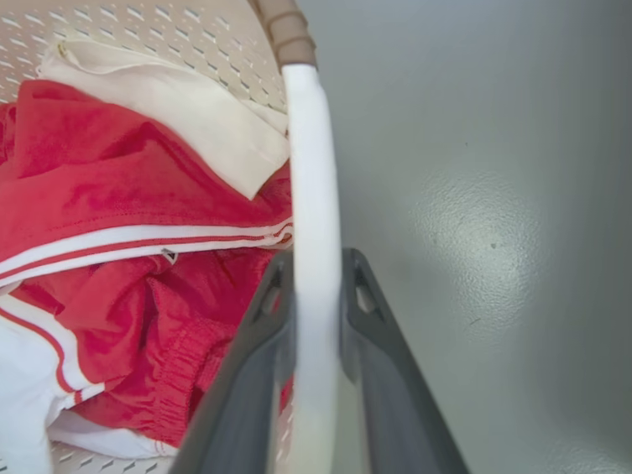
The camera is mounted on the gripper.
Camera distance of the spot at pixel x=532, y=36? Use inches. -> The depth is 8.4 inches.
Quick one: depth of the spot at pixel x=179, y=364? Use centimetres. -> Maybe 18.0 centimetres.
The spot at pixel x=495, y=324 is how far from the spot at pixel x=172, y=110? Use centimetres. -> Around 19.8 centimetres, point to point.
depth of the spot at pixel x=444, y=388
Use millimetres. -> Around 228 millimetres.
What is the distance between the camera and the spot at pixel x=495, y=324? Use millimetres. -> I'd say 222 millimetres.
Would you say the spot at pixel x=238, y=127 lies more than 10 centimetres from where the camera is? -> Yes.
